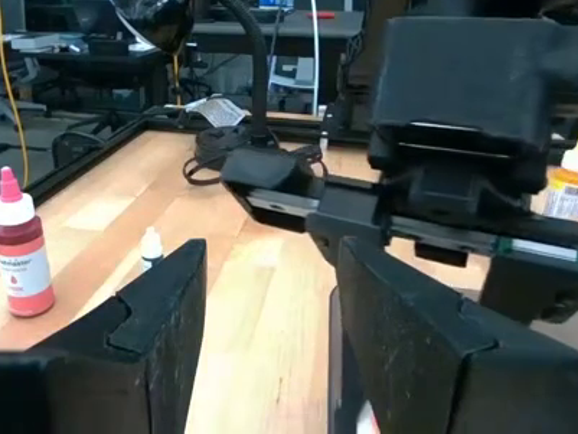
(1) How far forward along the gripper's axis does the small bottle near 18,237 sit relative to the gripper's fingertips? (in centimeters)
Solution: 20.8 cm
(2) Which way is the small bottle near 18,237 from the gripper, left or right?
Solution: left
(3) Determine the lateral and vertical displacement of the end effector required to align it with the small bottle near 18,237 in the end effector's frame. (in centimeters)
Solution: left: 17.0 cm, then down: 10.0 cm
